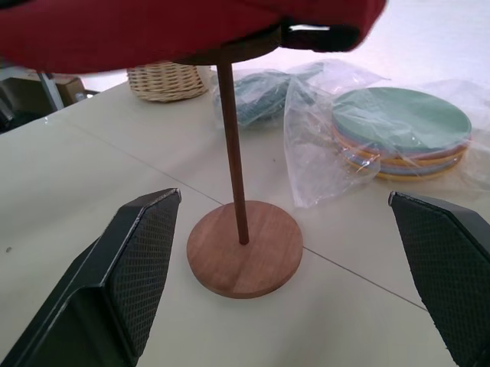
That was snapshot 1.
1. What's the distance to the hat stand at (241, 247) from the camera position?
About 37 centimeters
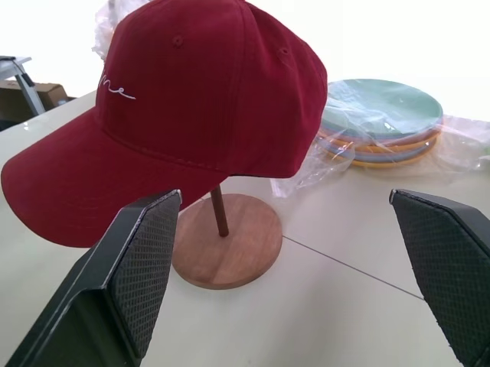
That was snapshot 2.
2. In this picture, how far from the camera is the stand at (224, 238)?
About 37 centimeters
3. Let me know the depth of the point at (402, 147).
About 43 centimeters
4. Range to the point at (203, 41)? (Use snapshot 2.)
About 17 centimeters
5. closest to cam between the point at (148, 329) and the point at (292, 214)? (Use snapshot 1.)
The point at (148, 329)
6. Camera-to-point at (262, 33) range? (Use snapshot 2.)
About 19 centimeters
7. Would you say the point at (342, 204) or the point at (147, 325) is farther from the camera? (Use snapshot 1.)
The point at (342, 204)
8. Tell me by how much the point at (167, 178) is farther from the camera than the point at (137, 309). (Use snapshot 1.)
About 43 centimeters
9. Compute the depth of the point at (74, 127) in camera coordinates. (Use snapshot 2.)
About 20 centimeters
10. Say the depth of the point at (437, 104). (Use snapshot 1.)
About 50 centimeters
